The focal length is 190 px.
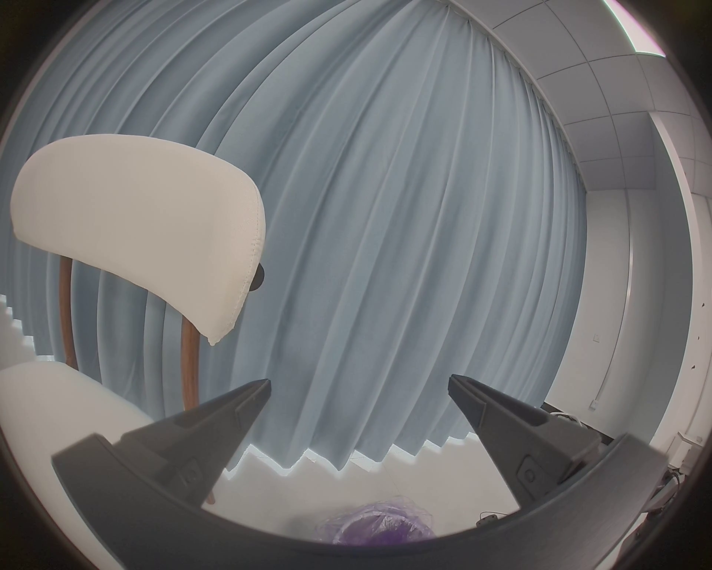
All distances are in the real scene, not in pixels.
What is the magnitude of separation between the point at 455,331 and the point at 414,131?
73.8 centimetres

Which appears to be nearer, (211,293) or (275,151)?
(211,293)

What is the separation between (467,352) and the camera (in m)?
0.66

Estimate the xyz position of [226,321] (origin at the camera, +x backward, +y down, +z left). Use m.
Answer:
(-0.127, 0.027, 0.098)

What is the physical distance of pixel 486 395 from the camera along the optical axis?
0.208 ft

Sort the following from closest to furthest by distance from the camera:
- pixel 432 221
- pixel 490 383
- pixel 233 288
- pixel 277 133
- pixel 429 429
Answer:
pixel 233 288 < pixel 277 133 < pixel 432 221 < pixel 429 429 < pixel 490 383

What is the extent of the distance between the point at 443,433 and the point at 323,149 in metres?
1.24

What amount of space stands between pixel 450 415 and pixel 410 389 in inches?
15.71

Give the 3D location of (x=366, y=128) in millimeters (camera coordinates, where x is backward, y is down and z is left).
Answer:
(-459, -458, -32)

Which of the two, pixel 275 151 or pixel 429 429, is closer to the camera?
pixel 275 151

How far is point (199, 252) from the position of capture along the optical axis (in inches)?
5.27

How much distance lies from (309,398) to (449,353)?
0.54m

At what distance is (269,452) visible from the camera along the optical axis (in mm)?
499

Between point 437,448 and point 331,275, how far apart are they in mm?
1047

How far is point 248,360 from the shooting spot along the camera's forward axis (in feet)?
1.38

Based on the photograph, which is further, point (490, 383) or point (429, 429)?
point (490, 383)

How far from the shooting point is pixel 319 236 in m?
0.47

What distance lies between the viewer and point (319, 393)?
54.5 cm

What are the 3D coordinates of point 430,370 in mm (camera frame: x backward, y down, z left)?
(-590, 287, -253)

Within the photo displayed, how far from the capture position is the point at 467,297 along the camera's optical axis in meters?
0.68

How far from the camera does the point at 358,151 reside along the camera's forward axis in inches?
18.15

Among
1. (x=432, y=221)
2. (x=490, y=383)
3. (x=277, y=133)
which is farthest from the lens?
(x=490, y=383)

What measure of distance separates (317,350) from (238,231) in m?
0.41
